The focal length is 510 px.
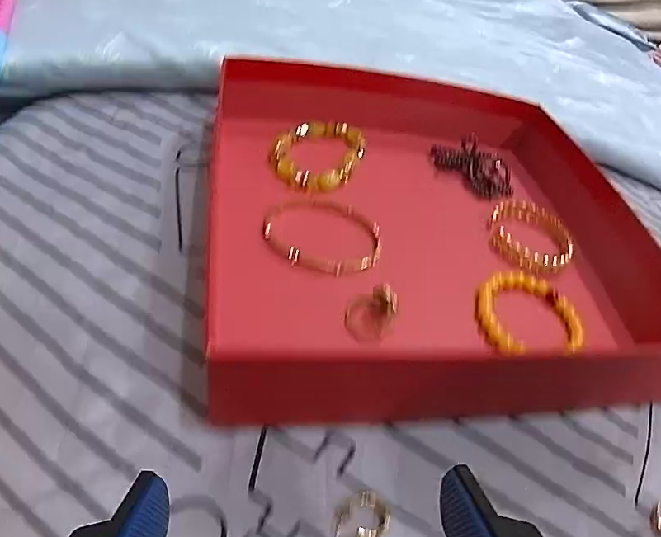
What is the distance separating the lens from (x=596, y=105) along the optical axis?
46.5 centimetres

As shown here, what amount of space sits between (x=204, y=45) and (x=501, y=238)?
0.246 m

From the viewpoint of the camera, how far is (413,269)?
10.26 inches

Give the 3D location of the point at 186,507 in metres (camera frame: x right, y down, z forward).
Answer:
(-0.048, 0.080, 0.153)

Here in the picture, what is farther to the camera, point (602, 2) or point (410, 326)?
point (602, 2)

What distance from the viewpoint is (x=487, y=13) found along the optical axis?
0.659 m

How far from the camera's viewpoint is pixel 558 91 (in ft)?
1.489

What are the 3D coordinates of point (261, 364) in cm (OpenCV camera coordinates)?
(-2.0, 2.8, 14.6)

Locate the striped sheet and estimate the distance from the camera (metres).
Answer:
(36, 383), 0.172 metres

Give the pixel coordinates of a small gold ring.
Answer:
(361, 519)

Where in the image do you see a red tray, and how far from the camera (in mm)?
[450,395], 178 mm

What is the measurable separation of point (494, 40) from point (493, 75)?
14.1cm

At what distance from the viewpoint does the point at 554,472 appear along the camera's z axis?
18.8cm

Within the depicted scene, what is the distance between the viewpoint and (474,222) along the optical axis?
30.4 centimetres

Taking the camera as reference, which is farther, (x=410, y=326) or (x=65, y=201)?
(x=65, y=201)

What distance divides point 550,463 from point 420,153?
0.757ft

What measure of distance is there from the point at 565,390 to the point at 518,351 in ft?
0.162

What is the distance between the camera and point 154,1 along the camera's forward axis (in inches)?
16.41

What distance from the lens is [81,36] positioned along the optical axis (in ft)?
1.097

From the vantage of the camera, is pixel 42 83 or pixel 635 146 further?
pixel 635 146
